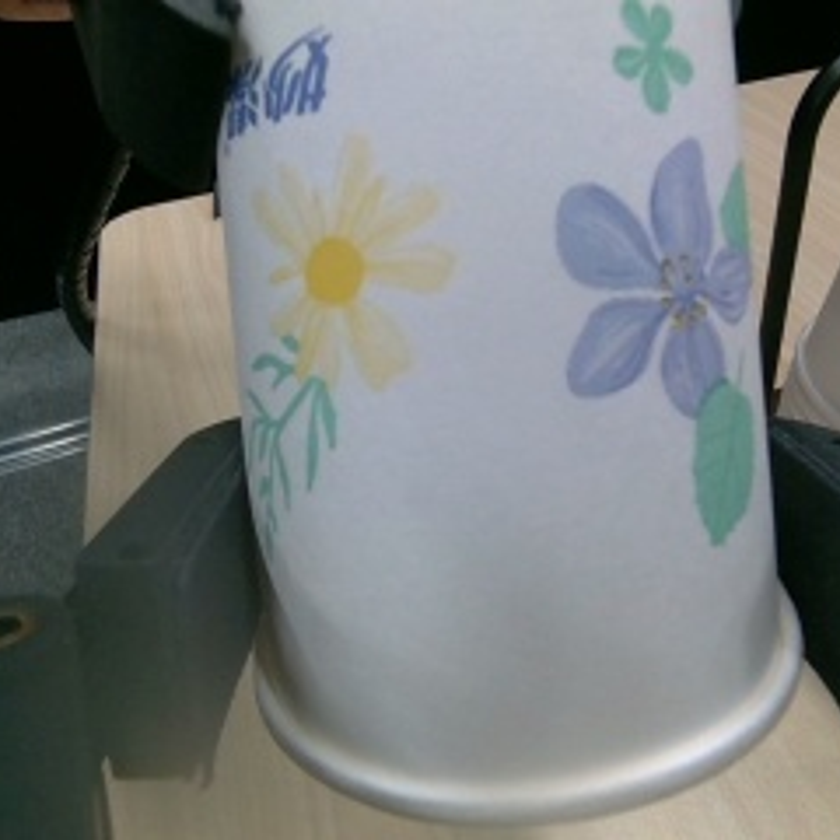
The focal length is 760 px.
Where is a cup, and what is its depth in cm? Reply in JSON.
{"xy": [530, 645], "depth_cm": 5.8}
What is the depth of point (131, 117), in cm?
8.0
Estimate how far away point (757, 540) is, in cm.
6.5
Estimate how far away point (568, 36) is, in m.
0.055
